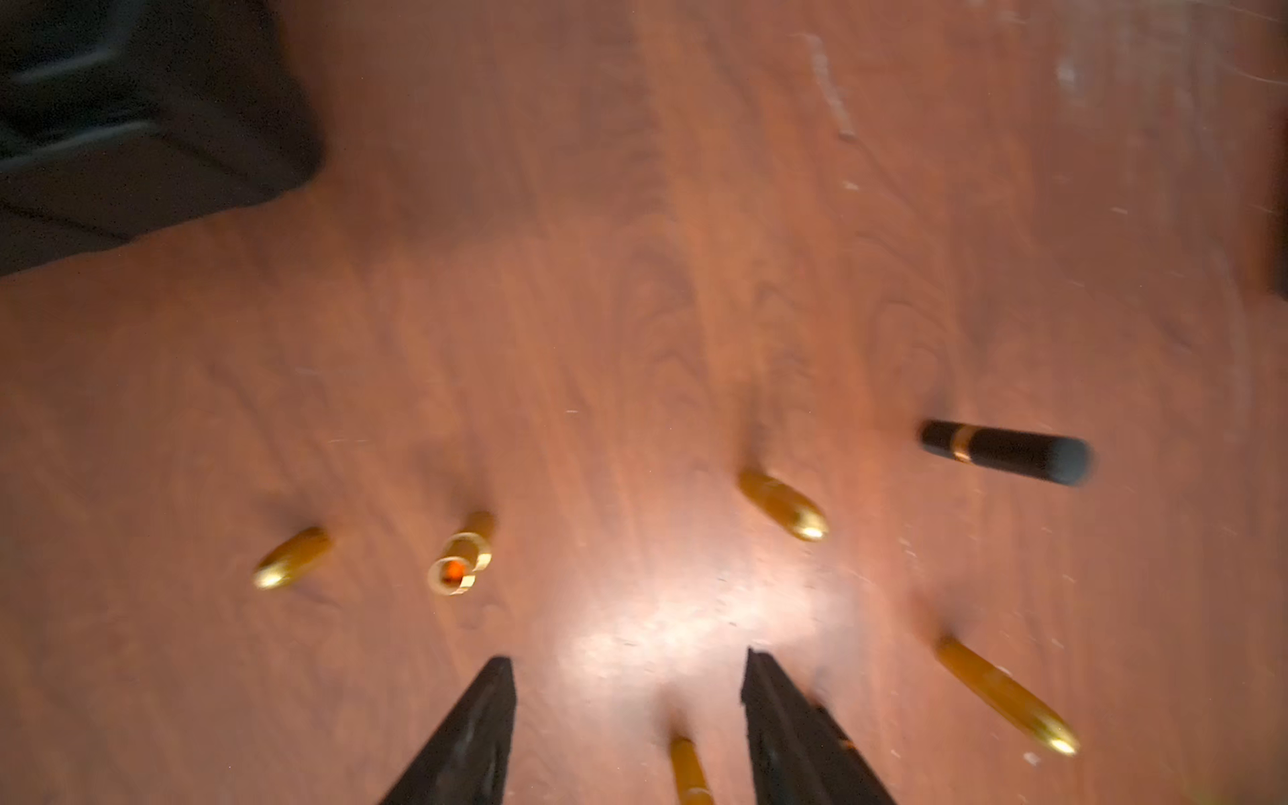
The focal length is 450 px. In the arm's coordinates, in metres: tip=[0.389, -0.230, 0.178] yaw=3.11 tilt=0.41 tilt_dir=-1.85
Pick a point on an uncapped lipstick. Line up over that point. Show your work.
Uncapped lipstick: at (460, 562)
Going straight down, the gripper lands at: (604, 485)
Offset right in the picture ≈ -0.067 m
Offset up in the picture ≈ -0.018 m
Picture right, in the arm's axes = (cos(yaw), sin(yaw)) = (cos(3.11), sin(3.11)) = (-1.000, 0.032)
Picture up, in the arm's axes = (-sin(yaw), cos(yaw)) = (-0.032, -1.000)
Move = offset right · picture right + offset up · picture up = -0.067 · (-1.000, 0.032) + (-0.018) · (-0.032, -1.000) = (0.068, 0.016) m
New position = tip + move = (0.389, -0.230) + (0.068, 0.016) = (0.457, -0.214) m
Length of the move = √(0.068² + 0.016²) = 0.070 m
Lined up before moving (within 0.02 m)? 0.070 ≥ 0.02, so no
